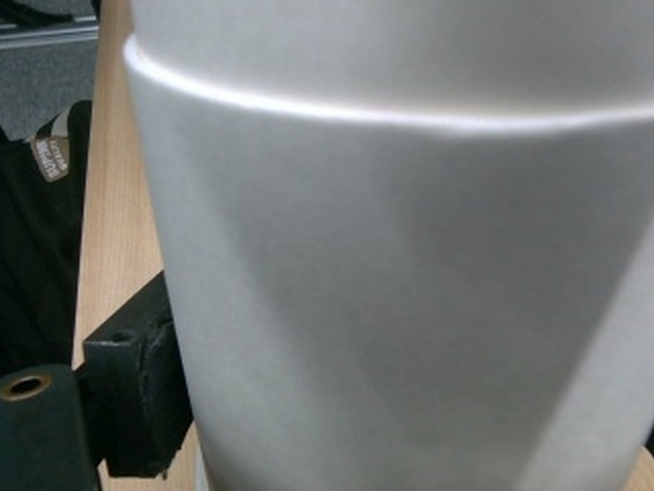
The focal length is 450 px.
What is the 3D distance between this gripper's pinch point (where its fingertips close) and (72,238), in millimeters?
210

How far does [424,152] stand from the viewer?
0.114 ft

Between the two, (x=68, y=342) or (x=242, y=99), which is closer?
(x=242, y=99)

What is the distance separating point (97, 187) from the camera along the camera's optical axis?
0.754 feet

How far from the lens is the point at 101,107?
255 mm

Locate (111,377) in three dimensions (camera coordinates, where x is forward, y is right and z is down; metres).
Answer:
(0.065, -0.030, 0.019)

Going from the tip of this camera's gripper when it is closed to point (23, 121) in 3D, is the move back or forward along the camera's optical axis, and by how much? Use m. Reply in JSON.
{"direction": "forward", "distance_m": 0.897}

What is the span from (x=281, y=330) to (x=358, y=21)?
0.030m

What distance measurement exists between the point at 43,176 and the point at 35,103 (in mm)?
945

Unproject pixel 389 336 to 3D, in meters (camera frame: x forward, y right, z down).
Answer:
(0.043, 0.006, 0.009)

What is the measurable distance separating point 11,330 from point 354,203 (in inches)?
10.12

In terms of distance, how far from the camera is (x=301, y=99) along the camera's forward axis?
0.118 ft

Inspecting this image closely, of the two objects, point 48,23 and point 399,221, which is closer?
point 399,221

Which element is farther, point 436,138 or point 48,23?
point 48,23

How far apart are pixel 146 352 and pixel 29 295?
22.4 cm

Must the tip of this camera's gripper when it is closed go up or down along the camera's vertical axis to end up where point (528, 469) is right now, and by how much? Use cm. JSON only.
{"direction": "down", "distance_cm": 2.2}

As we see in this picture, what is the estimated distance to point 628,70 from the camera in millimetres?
32

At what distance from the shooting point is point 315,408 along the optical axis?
0.167 feet

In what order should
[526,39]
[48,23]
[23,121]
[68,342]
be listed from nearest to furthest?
[526,39], [68,342], [23,121], [48,23]

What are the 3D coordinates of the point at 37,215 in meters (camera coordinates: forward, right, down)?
(0.261, -0.161, -0.017)

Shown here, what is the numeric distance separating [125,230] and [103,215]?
15 mm

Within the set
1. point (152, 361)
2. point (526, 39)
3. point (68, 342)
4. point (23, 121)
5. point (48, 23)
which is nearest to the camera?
point (526, 39)

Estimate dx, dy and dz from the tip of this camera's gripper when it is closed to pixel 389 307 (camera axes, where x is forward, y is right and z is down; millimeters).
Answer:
(-70, -12, -1)

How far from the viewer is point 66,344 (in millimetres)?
239

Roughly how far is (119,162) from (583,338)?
240 millimetres

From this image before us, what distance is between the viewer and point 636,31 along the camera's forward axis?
0.104 feet

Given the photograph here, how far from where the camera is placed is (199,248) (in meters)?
0.048
